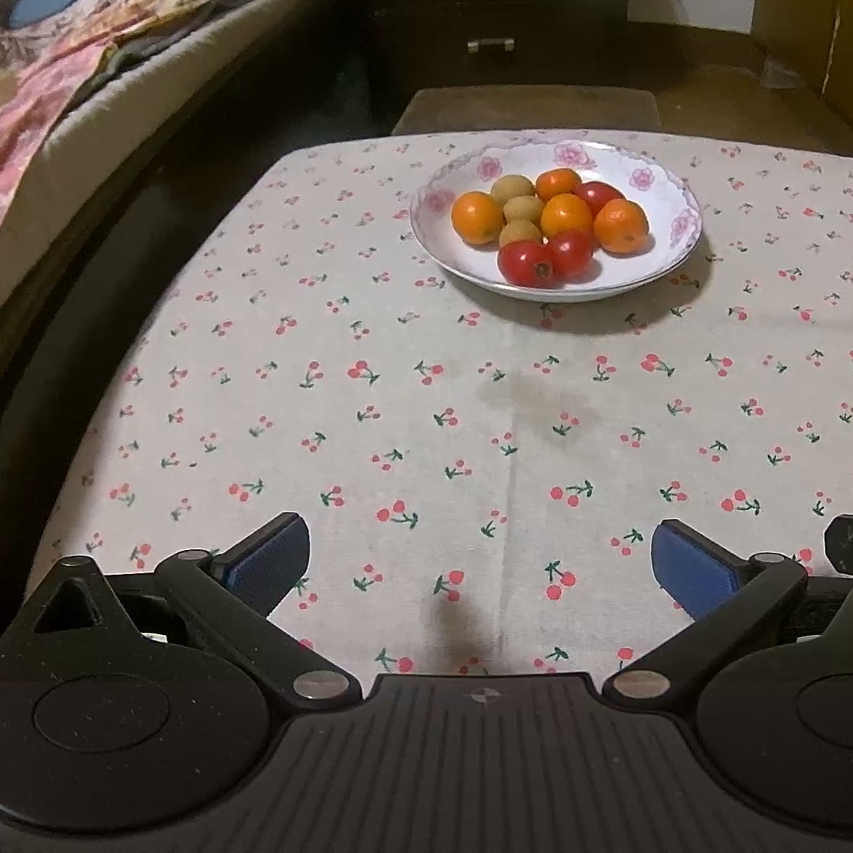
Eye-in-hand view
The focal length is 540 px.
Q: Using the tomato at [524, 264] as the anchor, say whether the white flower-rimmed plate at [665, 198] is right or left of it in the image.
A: right
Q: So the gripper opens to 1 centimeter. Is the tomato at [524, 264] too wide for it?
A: yep
